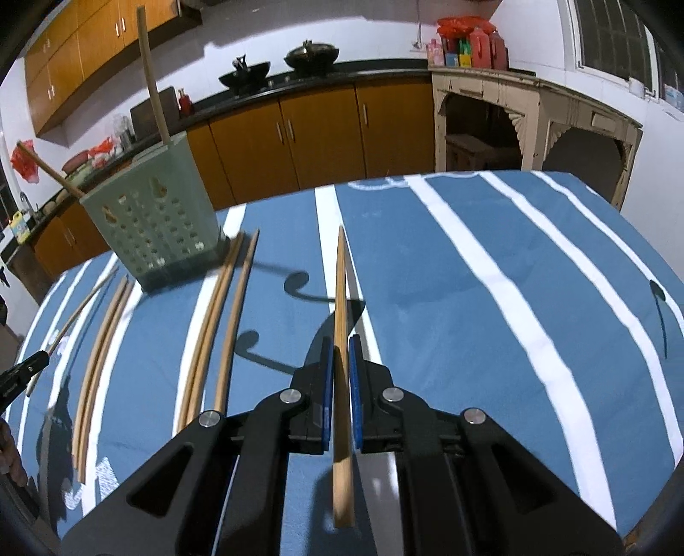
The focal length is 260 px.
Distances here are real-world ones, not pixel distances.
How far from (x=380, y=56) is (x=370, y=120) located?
0.733 metres

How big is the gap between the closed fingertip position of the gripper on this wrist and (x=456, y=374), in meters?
0.083

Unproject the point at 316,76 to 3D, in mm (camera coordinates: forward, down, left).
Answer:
(1164, -1132, 142)

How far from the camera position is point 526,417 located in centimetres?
12.0

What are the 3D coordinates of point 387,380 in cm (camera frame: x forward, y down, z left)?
(8.7, 3.6, -1.6)

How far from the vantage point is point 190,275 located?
0.271 m

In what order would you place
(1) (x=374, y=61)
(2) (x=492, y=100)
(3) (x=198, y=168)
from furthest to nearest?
(1) (x=374, y=61)
(3) (x=198, y=168)
(2) (x=492, y=100)

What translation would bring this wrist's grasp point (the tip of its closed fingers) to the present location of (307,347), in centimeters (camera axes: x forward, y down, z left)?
(5.8, 1.4, 2.6)

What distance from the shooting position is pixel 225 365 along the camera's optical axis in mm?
178

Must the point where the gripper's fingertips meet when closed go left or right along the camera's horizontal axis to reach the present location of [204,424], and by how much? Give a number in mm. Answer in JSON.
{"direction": "left", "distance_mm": 40}

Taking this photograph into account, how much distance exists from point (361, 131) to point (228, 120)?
69.6 centimetres

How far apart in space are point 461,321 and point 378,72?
1342mm

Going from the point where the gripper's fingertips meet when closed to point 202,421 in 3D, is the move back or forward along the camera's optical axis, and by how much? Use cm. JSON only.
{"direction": "back", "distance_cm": 6.9}

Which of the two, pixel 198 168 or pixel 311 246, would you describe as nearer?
pixel 311 246

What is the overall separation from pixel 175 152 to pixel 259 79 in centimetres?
142.8

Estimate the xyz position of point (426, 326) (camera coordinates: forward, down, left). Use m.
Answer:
(0.186, 0.036, -0.063)

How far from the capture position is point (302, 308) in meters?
0.215

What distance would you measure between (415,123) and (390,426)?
4.897 ft

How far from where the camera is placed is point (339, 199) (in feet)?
1.115

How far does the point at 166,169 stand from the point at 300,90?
1182 mm

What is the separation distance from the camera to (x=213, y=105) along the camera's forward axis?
1317 mm

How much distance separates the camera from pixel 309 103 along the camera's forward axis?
1.095 metres

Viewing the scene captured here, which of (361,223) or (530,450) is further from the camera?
(361,223)

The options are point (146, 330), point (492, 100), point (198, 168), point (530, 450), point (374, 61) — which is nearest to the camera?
point (530, 450)

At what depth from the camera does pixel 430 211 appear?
0.295 metres

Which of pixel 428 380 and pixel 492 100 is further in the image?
pixel 492 100

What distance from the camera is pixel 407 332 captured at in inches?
7.28
